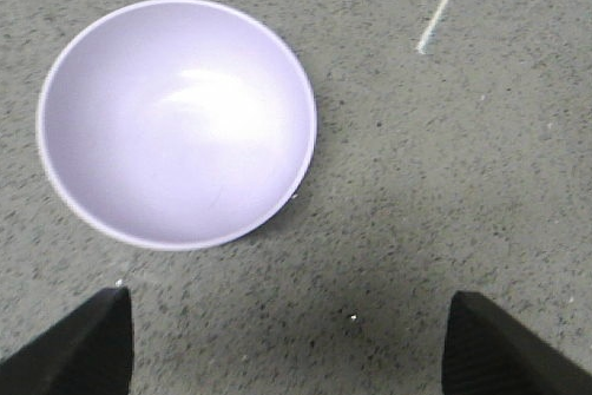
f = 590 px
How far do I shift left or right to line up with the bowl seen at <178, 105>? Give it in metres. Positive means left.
0.064
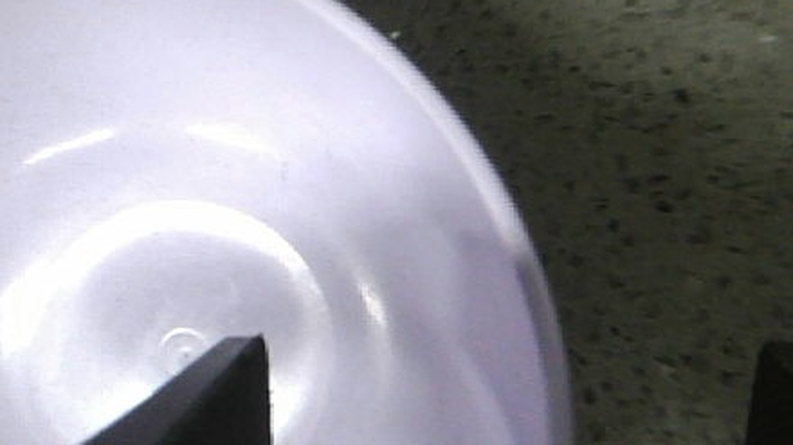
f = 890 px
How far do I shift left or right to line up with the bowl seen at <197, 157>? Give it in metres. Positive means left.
0.054
